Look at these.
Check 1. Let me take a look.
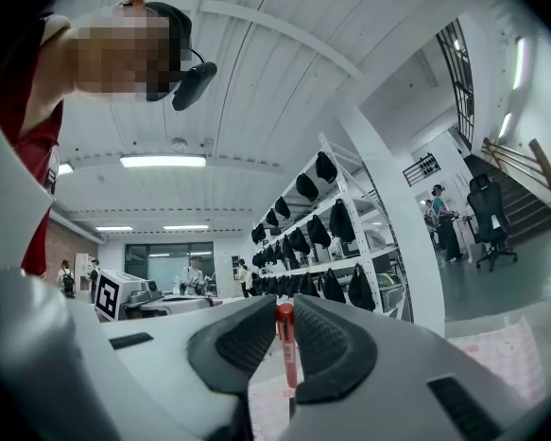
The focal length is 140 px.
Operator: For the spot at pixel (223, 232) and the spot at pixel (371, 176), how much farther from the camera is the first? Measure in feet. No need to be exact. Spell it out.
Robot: Fourteen feet.
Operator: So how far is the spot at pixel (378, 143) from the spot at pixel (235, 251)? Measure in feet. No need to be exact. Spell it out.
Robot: Seventeen feet.
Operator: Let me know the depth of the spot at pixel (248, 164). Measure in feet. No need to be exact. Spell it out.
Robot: Eight feet.
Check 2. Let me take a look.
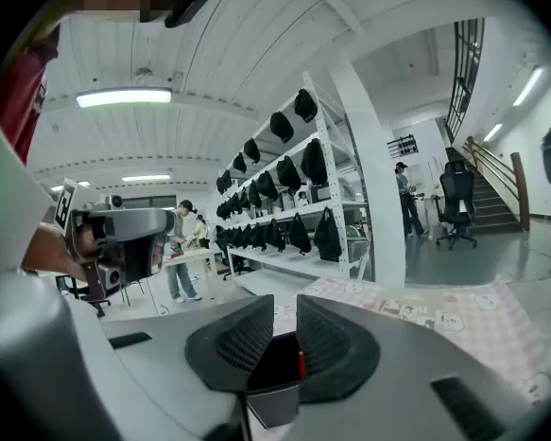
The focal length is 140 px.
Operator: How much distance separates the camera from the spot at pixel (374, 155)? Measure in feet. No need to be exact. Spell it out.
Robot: Three feet.
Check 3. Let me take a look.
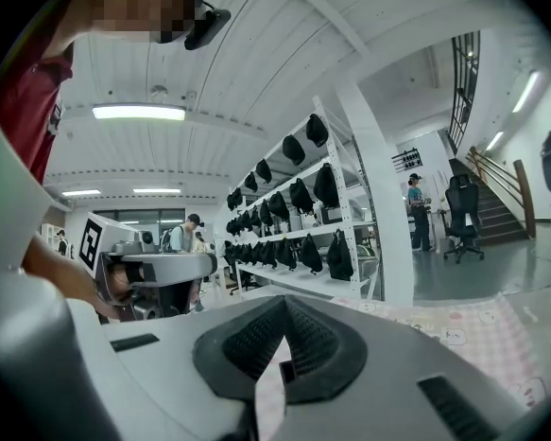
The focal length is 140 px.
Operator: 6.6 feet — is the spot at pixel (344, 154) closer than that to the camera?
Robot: Yep.
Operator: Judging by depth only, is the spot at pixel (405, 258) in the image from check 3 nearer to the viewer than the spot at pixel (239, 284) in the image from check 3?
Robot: Yep.
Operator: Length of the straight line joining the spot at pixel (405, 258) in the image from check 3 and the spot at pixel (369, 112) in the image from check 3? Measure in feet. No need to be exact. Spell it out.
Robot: Four feet.
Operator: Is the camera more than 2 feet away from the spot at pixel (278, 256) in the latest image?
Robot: Yep.
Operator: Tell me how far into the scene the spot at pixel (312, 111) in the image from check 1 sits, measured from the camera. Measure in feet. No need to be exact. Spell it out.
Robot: Five feet.
